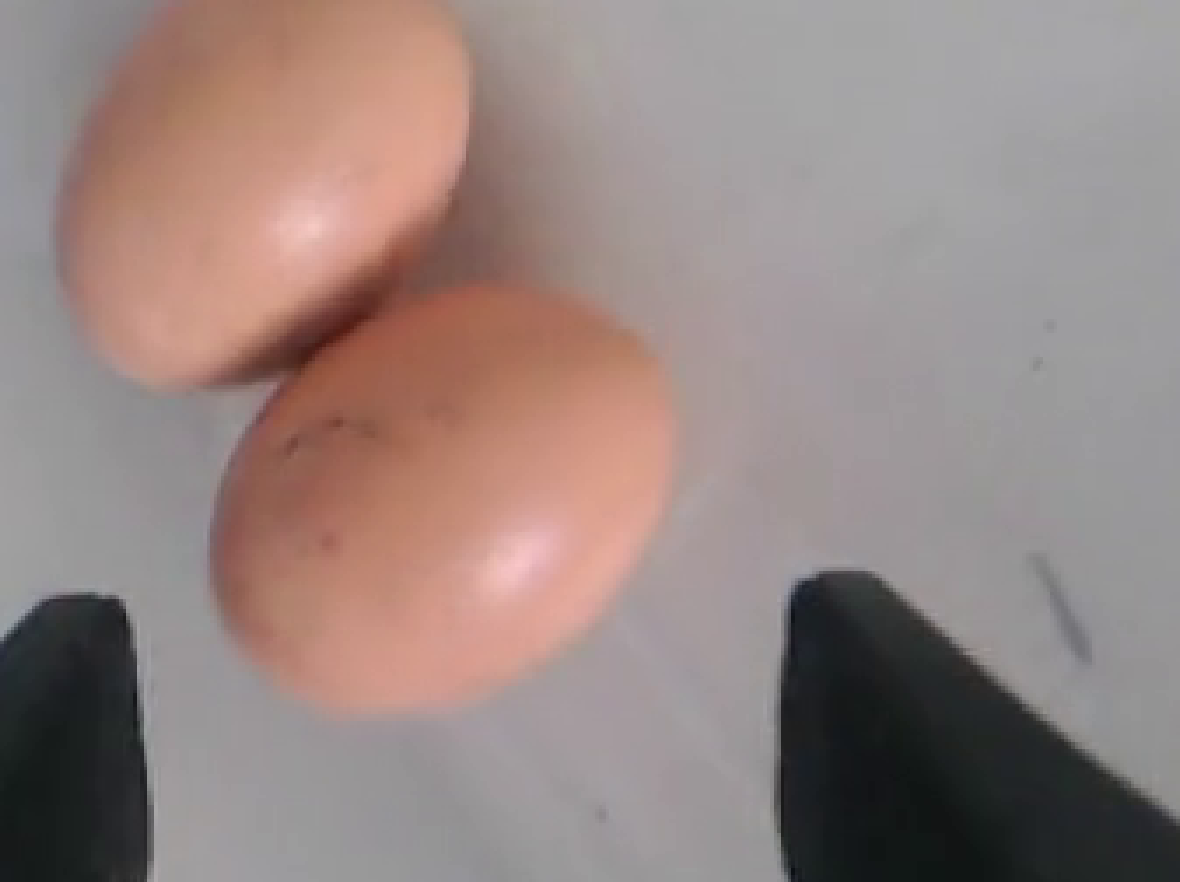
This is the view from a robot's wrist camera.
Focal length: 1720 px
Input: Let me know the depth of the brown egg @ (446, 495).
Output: 17.3 centimeters.
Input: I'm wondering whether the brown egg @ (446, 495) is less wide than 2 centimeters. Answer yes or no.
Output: no
